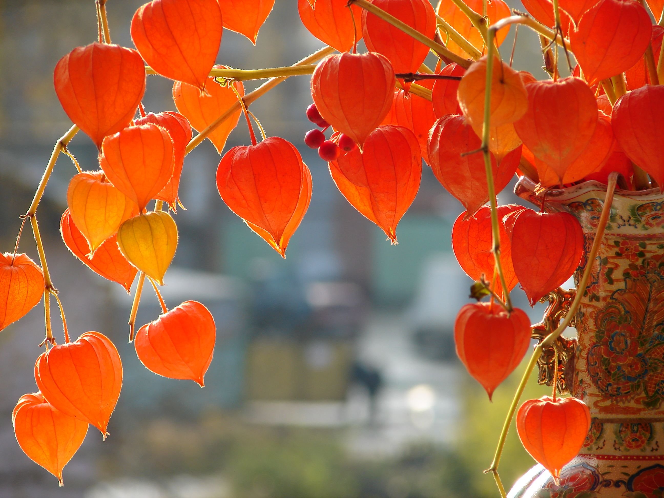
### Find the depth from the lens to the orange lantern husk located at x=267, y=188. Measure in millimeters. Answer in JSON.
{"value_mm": 471}

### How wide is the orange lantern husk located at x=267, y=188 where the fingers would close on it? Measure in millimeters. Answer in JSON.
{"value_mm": 41}

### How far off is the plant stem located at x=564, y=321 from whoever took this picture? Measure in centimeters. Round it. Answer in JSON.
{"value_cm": 47}

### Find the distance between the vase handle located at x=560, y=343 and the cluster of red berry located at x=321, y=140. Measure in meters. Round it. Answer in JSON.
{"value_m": 0.17}

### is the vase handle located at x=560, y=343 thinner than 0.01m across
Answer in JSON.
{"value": false}

